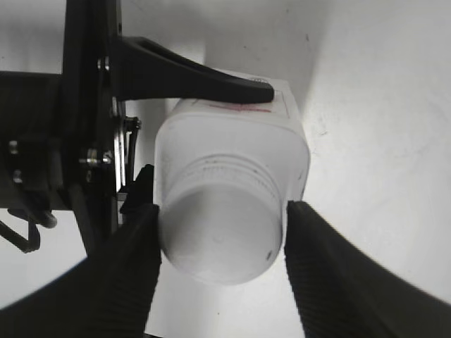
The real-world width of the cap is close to 0.038 meters.
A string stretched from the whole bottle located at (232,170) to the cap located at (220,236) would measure 0.021 meters.
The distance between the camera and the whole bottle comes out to 0.109 meters.
